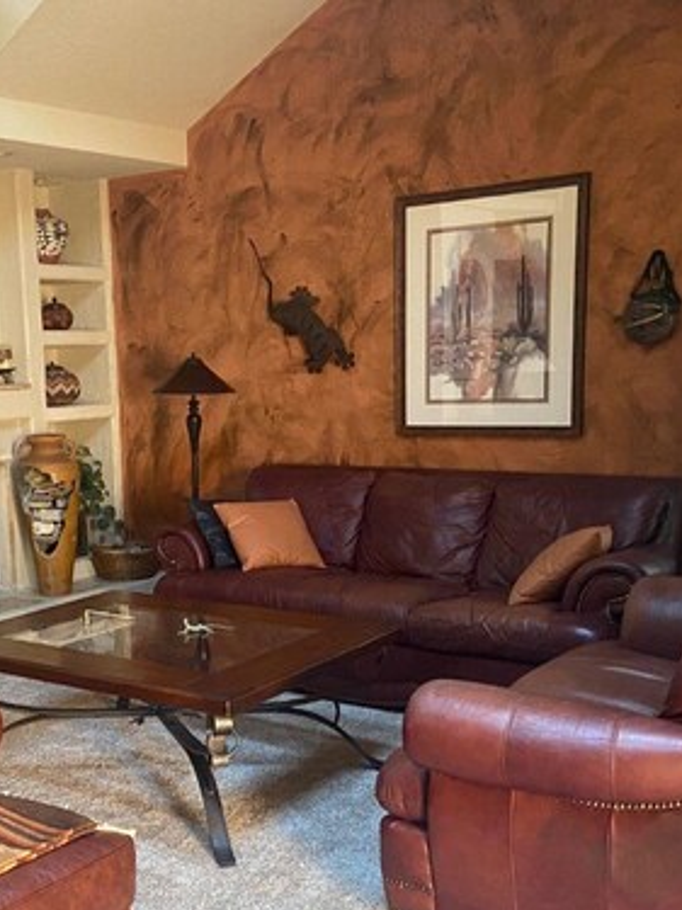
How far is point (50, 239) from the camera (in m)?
6.379
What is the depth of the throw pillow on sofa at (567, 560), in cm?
432.8
